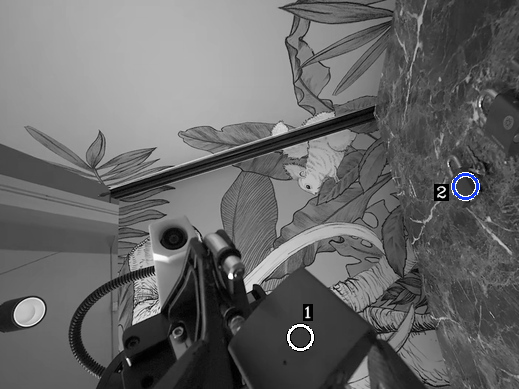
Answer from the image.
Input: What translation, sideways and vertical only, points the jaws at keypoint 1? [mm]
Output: 6 mm to the right and 12 mm up to line up with keypoint 1.
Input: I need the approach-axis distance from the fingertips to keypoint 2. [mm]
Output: 208 mm forward.
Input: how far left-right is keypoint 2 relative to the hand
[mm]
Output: Maybe 213 mm to the right.
